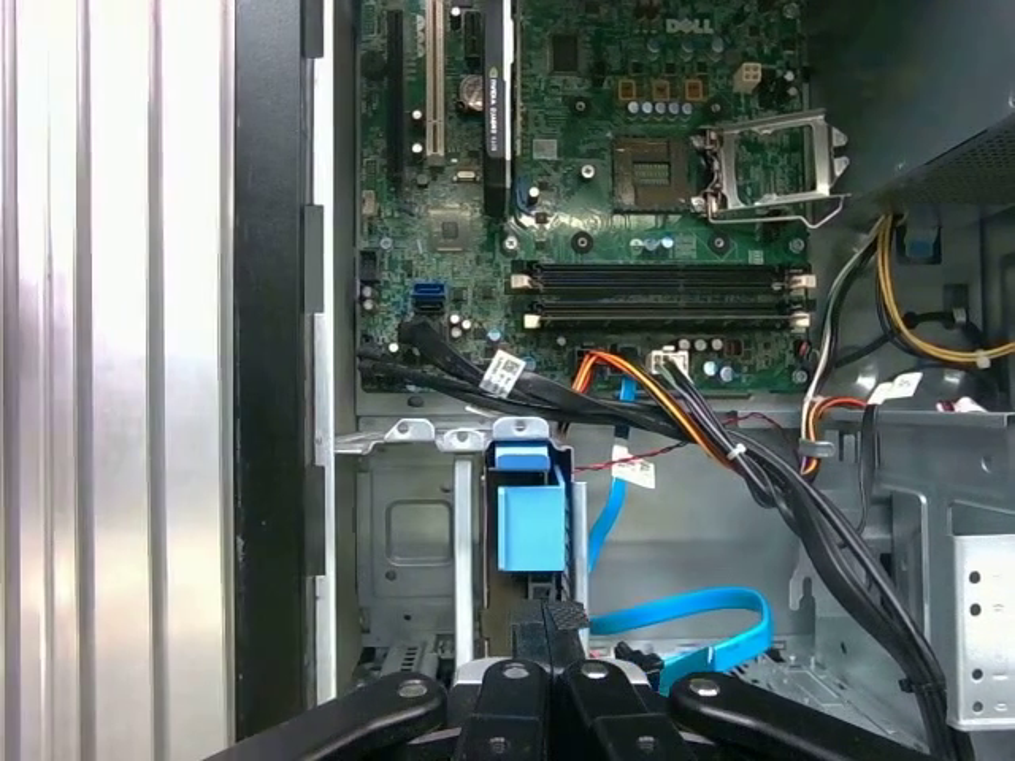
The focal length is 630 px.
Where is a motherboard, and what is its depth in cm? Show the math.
Location: (565, 202)
Edge pixels: (362, 194), (810, 197)
Span in pixels = sqrt((810 - 362)**2 + (197 - 194)**2) = 448 px
Actual span ~ 23.2 cm
Distance from the camera = focal length * actual span / span in pixels = 630 * 23.2 / 448 = 32.6 cm
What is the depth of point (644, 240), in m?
0.340
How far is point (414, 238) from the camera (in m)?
0.335
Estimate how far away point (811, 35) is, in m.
0.346
